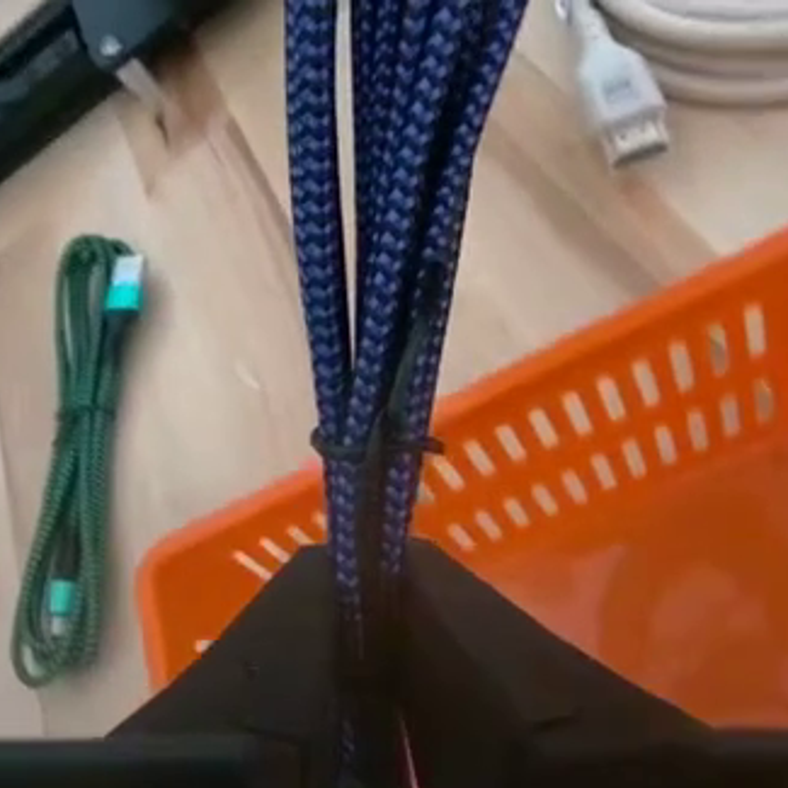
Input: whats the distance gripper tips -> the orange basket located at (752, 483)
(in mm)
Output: 109 millimetres
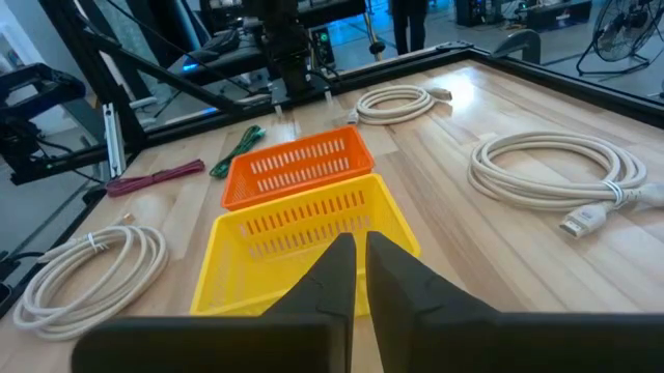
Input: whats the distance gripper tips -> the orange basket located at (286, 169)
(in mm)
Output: 318 millimetres
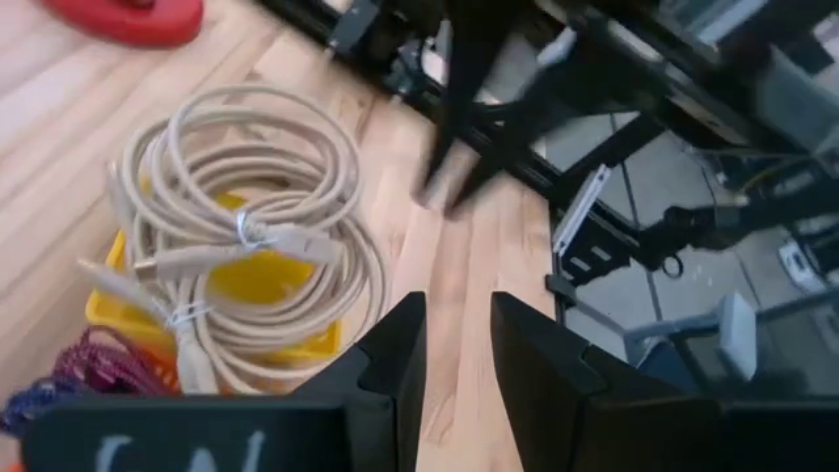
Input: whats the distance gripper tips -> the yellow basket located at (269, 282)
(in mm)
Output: 275 millimetres
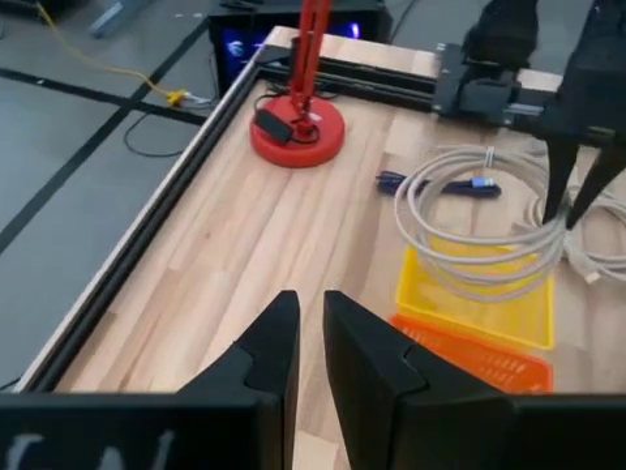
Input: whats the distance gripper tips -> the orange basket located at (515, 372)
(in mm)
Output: 392 millimetres
